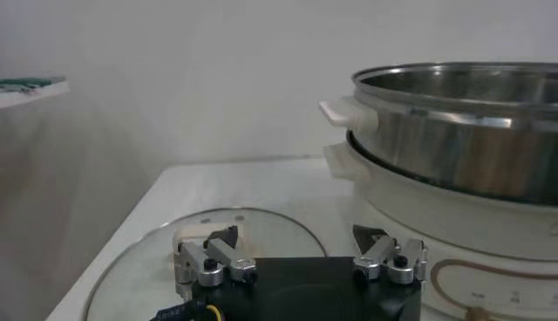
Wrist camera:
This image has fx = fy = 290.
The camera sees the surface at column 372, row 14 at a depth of 558 millimetres.
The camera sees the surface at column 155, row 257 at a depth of 386 millimetres.
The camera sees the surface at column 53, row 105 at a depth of 620 millimetres.
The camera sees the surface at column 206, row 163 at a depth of 678 millimetres.
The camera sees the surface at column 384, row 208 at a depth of 300 millimetres.
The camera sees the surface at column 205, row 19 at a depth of 558 millimetres.
